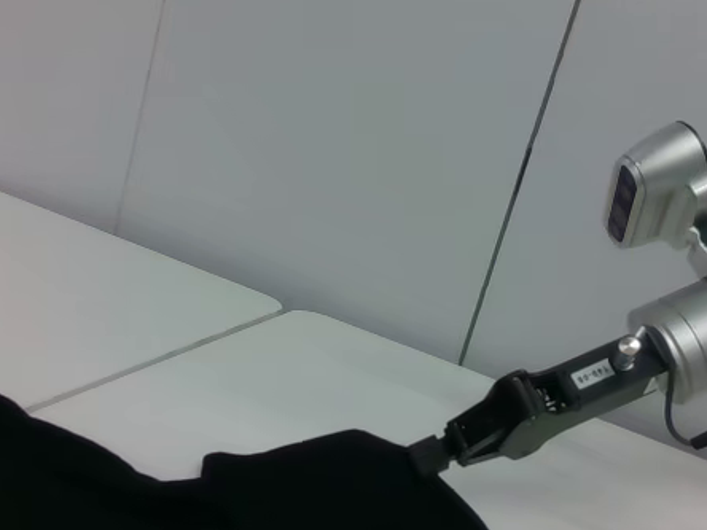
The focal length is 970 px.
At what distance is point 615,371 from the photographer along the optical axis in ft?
1.790

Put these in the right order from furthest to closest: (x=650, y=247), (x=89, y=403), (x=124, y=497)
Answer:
(x=650, y=247) → (x=89, y=403) → (x=124, y=497)

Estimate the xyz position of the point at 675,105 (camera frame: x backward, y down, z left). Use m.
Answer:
(-0.829, -0.132, -0.266)

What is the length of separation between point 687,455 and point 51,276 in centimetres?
54.1

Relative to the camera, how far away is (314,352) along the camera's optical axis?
31.71 inches

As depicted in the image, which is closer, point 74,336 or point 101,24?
point 74,336

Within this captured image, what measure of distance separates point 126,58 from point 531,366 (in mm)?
495

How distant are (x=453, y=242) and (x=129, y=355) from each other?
342 mm

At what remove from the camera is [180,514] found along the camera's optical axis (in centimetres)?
46.0

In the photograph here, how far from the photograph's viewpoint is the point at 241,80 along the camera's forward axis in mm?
934

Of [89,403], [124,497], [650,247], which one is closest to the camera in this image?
[124,497]

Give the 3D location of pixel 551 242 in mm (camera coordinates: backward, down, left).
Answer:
(-875, -20, -175)

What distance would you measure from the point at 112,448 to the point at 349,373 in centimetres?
26.8

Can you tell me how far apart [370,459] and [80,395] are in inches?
7.32

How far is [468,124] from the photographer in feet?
2.885

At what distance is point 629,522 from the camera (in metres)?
0.646

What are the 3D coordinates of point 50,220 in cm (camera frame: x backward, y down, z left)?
(-96.6, -4.5, 30.6)

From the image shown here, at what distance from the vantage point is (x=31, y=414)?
1.823 ft

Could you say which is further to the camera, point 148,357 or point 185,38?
point 185,38

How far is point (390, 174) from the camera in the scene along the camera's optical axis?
90.6cm

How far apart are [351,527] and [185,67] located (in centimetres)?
58.3

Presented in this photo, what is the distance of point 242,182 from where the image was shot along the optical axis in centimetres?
94.9
